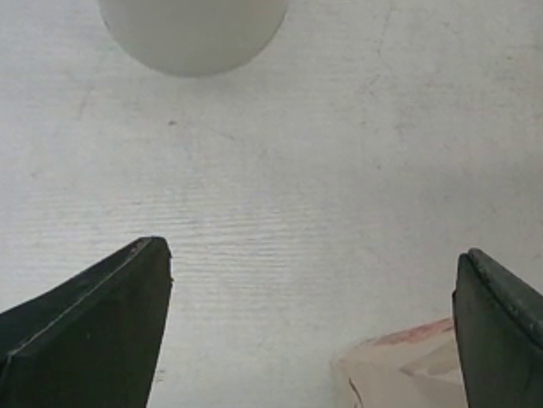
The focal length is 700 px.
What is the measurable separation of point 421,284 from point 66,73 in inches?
8.68

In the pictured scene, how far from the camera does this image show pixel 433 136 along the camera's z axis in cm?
38.4

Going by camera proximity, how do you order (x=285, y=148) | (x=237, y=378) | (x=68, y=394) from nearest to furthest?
1. (x=68, y=394)
2. (x=237, y=378)
3. (x=285, y=148)

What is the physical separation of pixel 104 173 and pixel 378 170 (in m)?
0.14

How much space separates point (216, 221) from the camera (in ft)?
1.21

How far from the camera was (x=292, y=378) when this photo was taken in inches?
13.94

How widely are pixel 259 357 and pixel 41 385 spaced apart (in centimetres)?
27.2

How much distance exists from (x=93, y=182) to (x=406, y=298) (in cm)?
17.4

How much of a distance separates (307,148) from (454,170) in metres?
0.08

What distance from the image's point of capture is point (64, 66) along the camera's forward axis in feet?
1.26

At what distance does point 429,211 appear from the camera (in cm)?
37.5

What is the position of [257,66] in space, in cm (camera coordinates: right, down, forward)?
(-0.7, -7.6, 38.9)

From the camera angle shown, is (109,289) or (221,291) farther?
(221,291)

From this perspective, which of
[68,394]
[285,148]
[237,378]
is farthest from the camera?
[285,148]

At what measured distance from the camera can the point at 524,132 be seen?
1.267 feet

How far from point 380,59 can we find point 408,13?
0.04 m

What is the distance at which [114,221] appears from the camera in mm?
368

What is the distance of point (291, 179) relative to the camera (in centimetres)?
37.6

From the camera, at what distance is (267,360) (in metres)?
0.36

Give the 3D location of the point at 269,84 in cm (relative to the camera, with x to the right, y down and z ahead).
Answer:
(0.0, -6.6, 38.7)

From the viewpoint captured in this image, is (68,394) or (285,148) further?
(285,148)

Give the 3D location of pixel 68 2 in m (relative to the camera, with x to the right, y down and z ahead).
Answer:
(-0.112, -0.112, 0.393)

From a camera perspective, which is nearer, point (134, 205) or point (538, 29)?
point (134, 205)
